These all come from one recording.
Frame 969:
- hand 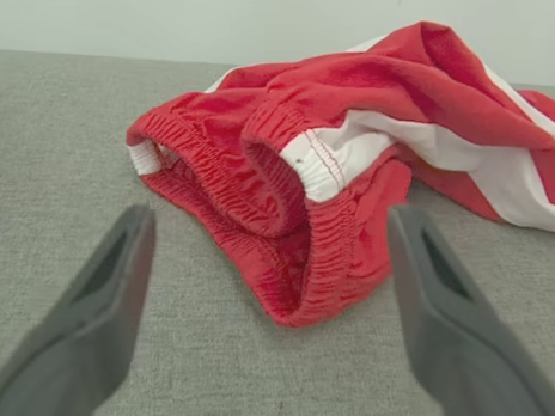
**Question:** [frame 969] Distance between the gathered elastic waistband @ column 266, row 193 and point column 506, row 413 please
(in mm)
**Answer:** 173 millimeters

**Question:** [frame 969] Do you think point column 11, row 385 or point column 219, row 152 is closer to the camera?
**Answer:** point column 11, row 385

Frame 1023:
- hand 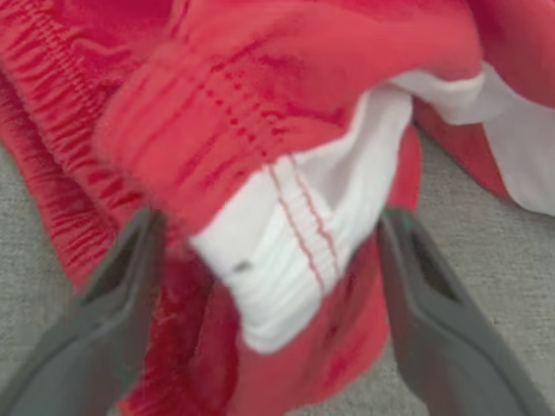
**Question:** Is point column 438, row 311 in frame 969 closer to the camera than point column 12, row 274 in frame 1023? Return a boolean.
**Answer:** true

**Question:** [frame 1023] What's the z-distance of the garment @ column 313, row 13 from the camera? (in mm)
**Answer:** 87 millimeters

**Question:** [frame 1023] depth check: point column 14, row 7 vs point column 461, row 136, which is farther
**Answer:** point column 461, row 136

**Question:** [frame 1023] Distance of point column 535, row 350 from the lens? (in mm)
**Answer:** 180 millimeters

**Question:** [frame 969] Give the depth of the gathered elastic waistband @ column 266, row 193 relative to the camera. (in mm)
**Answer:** 236 millimeters

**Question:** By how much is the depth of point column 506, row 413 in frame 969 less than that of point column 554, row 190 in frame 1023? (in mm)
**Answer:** 123 millimeters

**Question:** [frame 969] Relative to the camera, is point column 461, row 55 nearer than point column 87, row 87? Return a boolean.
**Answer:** true

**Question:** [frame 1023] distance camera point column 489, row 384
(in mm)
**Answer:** 71 millimeters

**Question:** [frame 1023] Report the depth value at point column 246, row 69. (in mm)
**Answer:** 82 millimeters

